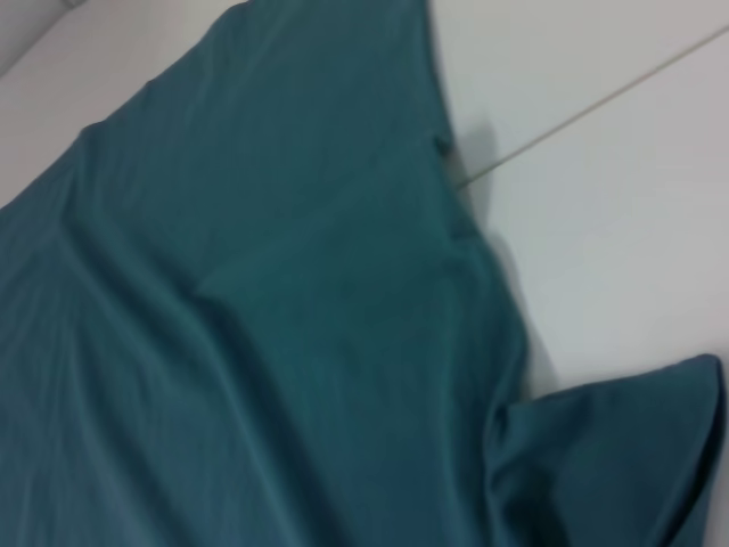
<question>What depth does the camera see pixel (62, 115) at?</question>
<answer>74.3 cm</answer>
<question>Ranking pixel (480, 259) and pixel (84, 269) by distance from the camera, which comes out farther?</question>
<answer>pixel (84, 269)</answer>
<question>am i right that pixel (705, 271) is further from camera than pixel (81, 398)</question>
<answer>no</answer>
